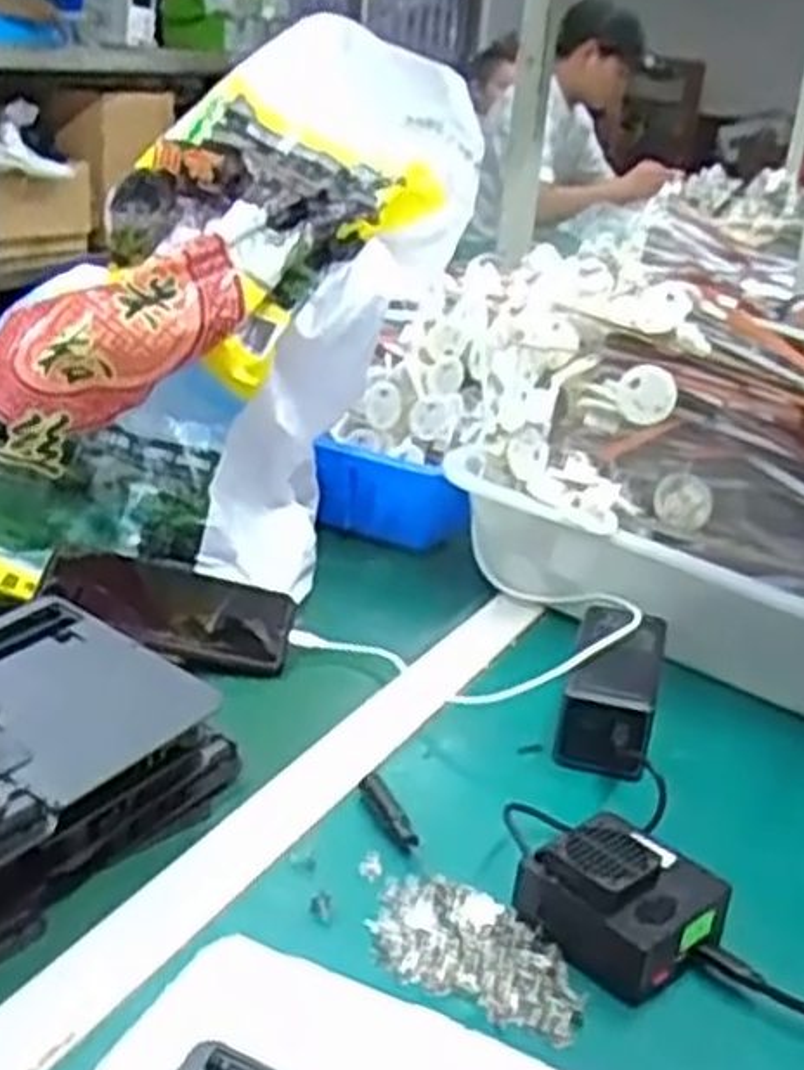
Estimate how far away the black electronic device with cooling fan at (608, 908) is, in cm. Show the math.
Opposite edges: (526, 854), (686, 966)
Real size ≈ 9.1 cm
Apparent size = √((686 − 526)² + (966 − 854)²) = 195 px
Focal length ≈ 1220 px
Distance = focal length × real size ÷ apparent size = 1220 × 9.1 ÷ 195 = 56.9 cm
